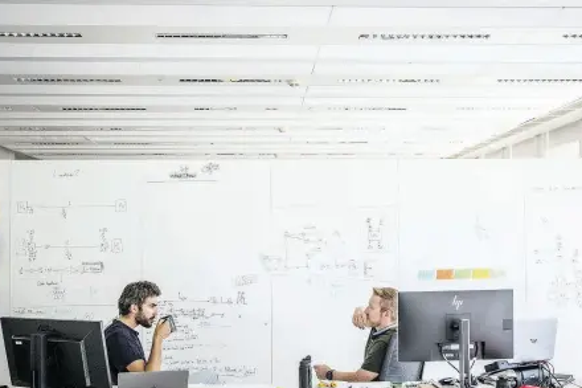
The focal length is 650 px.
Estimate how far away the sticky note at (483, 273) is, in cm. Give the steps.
Edge pixels: (471, 273), (491, 273)
Actual span ≈ 17.4 cm
Span in pixels = 491 − 471 = 20 px
Depth = focal length × actual span / span in pixels = 650 × 17.4 / 20 = 565.5 cm
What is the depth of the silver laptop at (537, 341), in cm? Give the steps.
Edge pixels: (513, 339), (556, 339)
Actual span ≈ 23.4 cm
Span in pixels = 556 − 513 = 43 px
Depth = focal length × actual span / span in pixels = 650 × 23.4 / 43 = 353.7 cm
